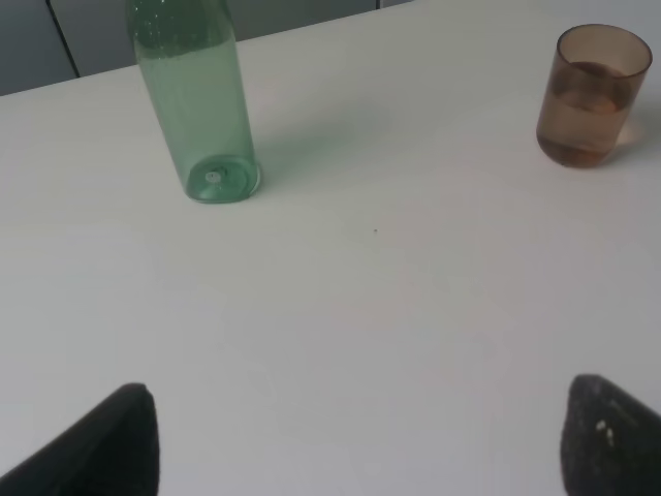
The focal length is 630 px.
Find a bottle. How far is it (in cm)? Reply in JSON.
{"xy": [197, 103], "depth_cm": 43.9}
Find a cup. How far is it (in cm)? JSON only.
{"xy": [594, 98], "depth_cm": 46.8}
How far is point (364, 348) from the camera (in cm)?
41.8
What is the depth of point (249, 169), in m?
0.504
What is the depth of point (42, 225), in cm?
51.1
